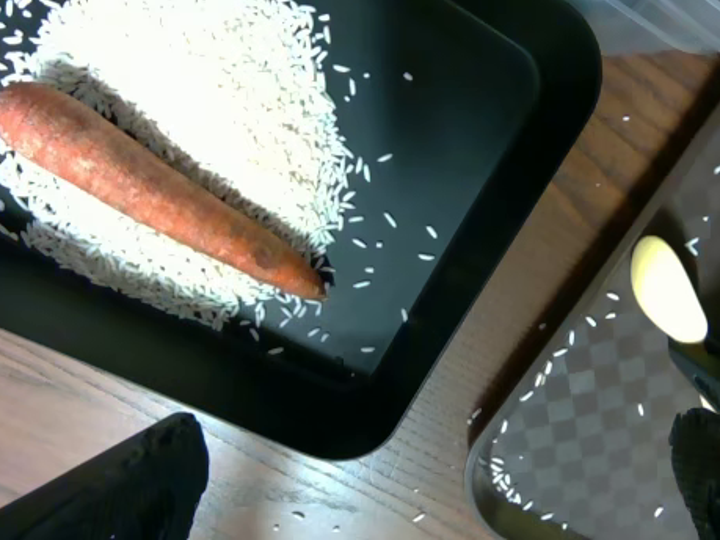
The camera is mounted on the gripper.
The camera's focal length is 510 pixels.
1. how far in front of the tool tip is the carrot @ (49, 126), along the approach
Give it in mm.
About 99 mm, forward only.
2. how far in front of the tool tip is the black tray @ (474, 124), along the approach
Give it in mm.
About 137 mm, forward only.
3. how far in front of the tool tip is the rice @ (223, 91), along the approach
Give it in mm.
About 130 mm, forward only.
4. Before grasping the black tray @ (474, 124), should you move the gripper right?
Yes.
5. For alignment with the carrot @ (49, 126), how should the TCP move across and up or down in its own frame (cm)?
The gripper should go 12.8 cm left and 3.8 cm up.
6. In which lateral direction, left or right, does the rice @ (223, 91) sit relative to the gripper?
That's left.
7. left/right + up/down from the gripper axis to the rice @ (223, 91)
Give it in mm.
The sideways and vertical offset from the gripper's axis to the rice @ (223, 91) is 80 mm left and 44 mm up.
